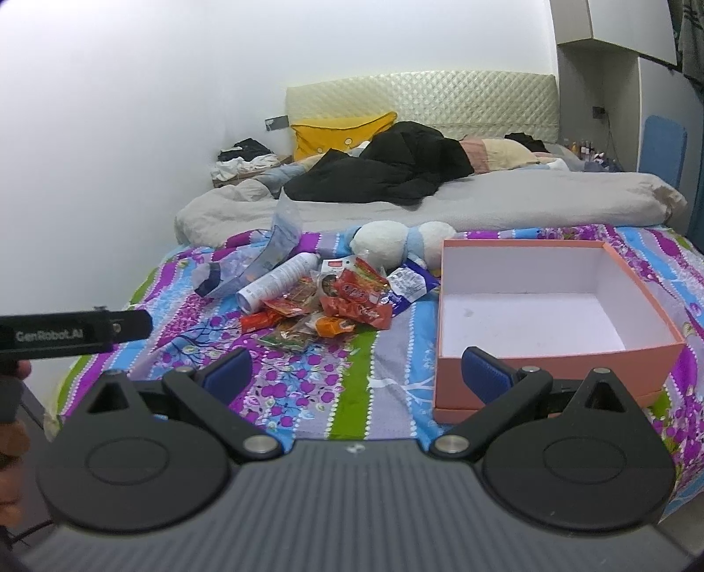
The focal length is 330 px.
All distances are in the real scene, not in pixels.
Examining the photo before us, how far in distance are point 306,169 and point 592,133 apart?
195.8 cm

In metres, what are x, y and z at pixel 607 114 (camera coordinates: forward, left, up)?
(1.557, -1.712, 1.088)

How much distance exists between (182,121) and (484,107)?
1822mm

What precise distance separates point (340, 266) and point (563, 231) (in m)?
0.564

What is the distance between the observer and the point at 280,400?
440 mm

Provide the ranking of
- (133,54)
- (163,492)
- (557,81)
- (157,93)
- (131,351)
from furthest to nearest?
(557,81), (157,93), (133,54), (131,351), (163,492)

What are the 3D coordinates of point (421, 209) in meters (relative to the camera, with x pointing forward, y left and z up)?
(0.914, -0.180, 0.180)

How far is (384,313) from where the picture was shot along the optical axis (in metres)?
0.575

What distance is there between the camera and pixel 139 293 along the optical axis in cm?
77.5

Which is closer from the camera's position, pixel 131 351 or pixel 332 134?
pixel 131 351

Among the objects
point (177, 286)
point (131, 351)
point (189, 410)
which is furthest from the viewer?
point (177, 286)

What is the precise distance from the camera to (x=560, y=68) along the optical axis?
1544 millimetres

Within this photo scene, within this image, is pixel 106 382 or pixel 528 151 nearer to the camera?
pixel 106 382

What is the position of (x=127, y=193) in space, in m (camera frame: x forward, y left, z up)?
(1.164, 1.031, 0.353)

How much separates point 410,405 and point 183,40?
6.996 ft

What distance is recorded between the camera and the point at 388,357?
19.64 inches

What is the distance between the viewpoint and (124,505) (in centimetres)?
3.2

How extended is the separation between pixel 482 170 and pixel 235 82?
1847 mm

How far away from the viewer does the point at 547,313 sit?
0.529 metres

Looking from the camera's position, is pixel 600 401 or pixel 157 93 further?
pixel 157 93

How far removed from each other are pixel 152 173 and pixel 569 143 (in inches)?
99.87

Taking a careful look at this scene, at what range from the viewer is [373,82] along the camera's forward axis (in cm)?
182.2

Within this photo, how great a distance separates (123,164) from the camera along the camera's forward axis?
1.118 meters
